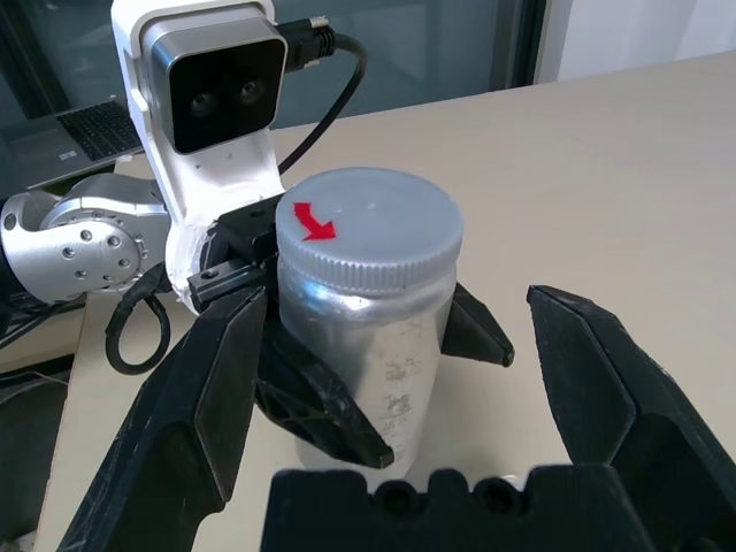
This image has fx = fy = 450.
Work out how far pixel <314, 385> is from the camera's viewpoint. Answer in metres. 0.137 m
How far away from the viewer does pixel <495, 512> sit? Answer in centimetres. 6.0 cm
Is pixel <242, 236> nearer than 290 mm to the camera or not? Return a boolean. true
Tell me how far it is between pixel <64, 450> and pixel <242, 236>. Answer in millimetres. 198 mm
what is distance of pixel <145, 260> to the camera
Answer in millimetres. 249 mm
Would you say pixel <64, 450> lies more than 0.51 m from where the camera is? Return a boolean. false
